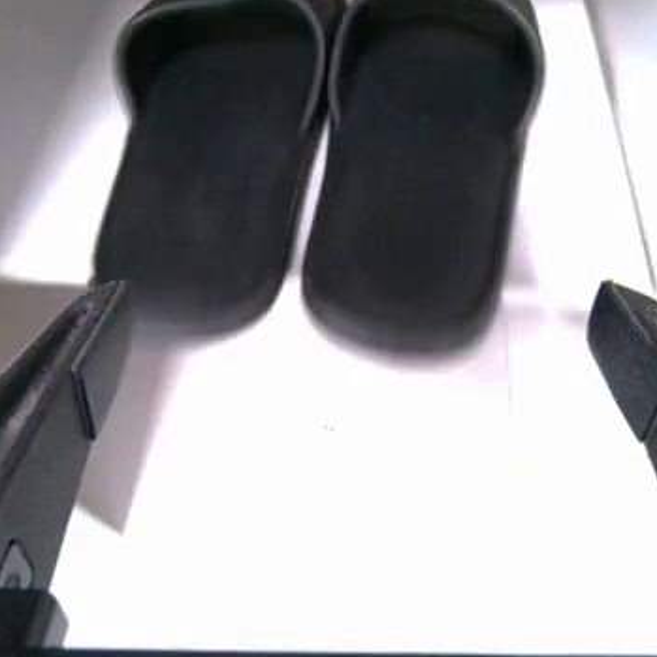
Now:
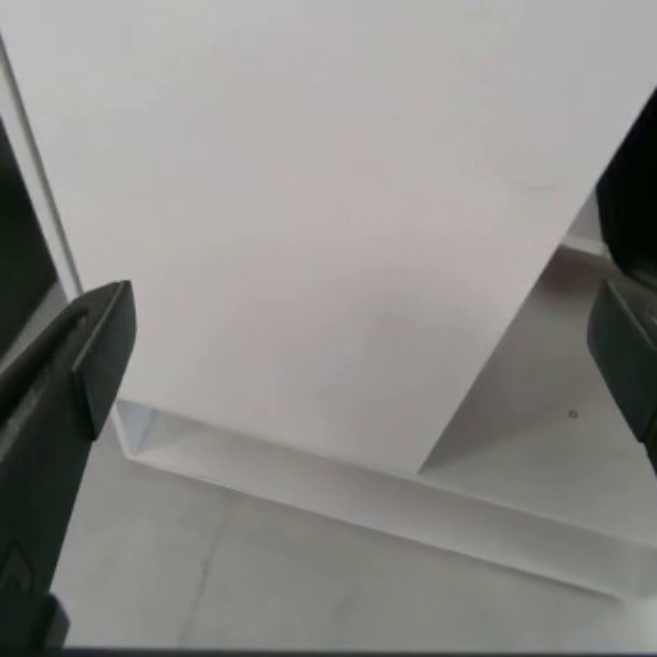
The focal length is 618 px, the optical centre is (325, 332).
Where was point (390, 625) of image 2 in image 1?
out of view
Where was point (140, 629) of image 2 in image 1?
out of view
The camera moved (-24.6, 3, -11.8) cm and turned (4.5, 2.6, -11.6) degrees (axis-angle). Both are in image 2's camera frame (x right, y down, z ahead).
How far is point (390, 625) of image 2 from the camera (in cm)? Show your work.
Same point in image 1: out of view, so can't triangulate
Depth ~ 55.9 cm
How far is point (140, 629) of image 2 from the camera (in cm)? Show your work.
Same point in image 1: out of view, so can't triangulate
Depth ~ 53.9 cm
